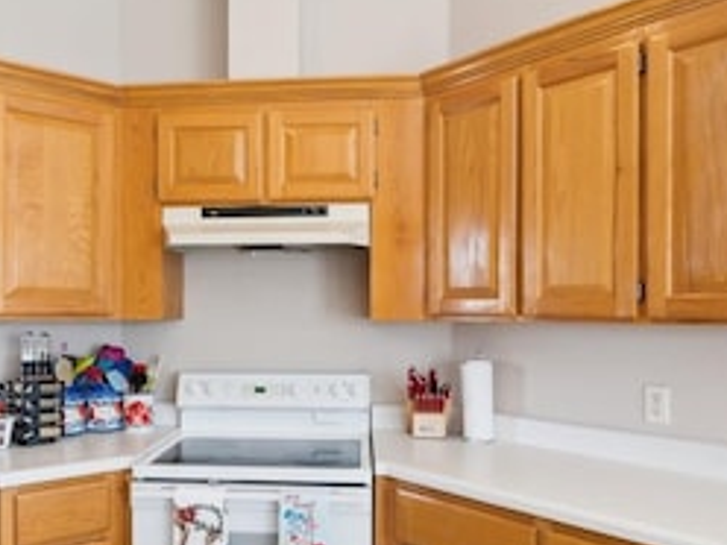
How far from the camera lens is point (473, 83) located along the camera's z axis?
2.45 meters

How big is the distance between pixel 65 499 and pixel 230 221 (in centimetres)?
108

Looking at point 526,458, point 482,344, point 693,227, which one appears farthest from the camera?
point 482,344

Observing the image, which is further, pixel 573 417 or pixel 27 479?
pixel 573 417

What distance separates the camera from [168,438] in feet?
8.52

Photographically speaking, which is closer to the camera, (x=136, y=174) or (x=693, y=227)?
(x=693, y=227)

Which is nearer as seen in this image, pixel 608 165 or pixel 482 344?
pixel 608 165

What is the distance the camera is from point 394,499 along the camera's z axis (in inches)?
85.6

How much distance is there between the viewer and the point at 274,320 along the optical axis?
2905 mm

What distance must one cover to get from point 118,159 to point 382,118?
0.99 m

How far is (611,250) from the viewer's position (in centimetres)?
206

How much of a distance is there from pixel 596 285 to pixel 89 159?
1.78m

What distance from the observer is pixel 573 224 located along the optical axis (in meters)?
2.15

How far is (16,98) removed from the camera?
2.41 meters

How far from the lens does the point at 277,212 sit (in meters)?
2.58

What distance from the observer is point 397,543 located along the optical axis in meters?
2.16

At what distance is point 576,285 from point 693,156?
45 cm

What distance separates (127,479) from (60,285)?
0.75 metres

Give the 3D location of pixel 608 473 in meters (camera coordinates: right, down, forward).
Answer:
(0.69, 0.59, 2.10)

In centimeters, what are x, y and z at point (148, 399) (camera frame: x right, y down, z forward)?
(-87, 51, 274)

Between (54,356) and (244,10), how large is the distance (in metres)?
1.55

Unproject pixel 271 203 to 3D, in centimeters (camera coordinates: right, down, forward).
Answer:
(-35, -24, 258)

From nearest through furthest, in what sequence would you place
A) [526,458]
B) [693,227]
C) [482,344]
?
[693,227] < [526,458] < [482,344]
